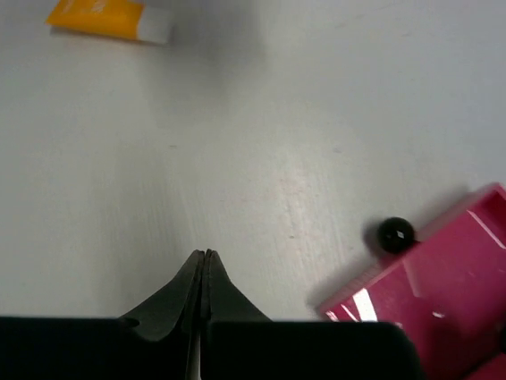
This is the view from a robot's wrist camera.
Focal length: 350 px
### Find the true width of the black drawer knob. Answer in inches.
1.1 inches

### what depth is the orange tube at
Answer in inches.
12.5 inches

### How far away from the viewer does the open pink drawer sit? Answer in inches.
11.7 inches

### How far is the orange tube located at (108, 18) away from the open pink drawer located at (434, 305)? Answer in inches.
15.2 inches

